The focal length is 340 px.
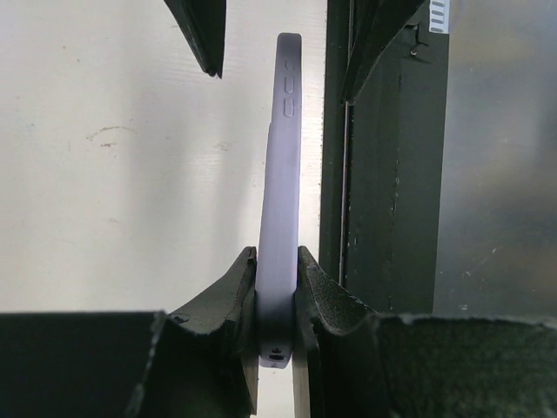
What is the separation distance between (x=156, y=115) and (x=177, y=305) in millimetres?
203

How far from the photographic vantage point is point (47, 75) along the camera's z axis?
0.329 m

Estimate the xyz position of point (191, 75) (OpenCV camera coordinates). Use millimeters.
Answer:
(-93, -145, 359)

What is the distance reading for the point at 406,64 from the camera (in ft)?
1.358

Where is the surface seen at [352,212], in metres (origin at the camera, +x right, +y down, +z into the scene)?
(0.088, 0.000, 0.412)

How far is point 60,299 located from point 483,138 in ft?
1.764

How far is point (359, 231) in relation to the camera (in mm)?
415

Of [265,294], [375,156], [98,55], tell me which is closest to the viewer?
[265,294]

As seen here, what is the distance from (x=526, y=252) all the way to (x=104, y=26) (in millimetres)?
593

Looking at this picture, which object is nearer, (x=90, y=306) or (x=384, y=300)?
(x=90, y=306)

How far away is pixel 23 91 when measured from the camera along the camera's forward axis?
32.5 cm

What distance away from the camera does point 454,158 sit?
440mm

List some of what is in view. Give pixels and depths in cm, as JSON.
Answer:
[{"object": "rail", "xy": [392, 192], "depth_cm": 42.1}]

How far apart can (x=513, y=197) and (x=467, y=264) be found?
0.380 feet

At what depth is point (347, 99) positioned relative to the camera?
0.164m

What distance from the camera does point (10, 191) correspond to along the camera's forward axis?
0.327 m

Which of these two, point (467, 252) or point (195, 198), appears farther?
point (467, 252)

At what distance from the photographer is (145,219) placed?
35.7cm
